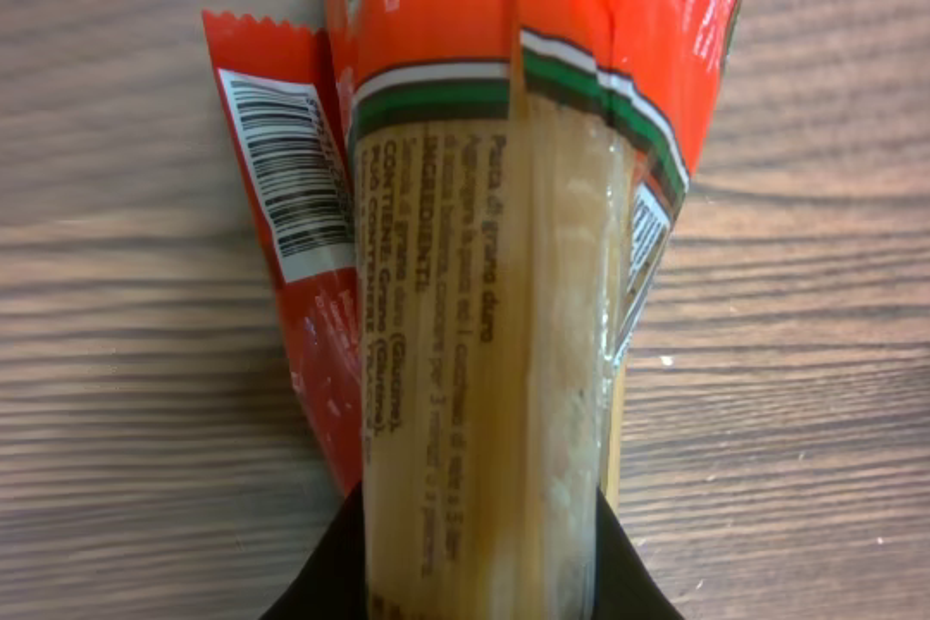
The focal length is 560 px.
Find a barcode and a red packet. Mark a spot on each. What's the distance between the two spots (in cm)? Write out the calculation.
Barcode: pixel (279, 123), depth ≈ 11.3 cm
Red packet: pixel (272, 62), depth ≈ 11.3 cm
Difference across the image ≈ 1.3 cm
Depth difference = 11.3 - 11.3 = 0.0 cm
Straight-line distance = √(difference across the image² + depth difference²) = √(1.3² + 0.0²) = 1.3 cm
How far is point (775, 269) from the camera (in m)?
0.148
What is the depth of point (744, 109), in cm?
13.7
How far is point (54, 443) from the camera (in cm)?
14.0
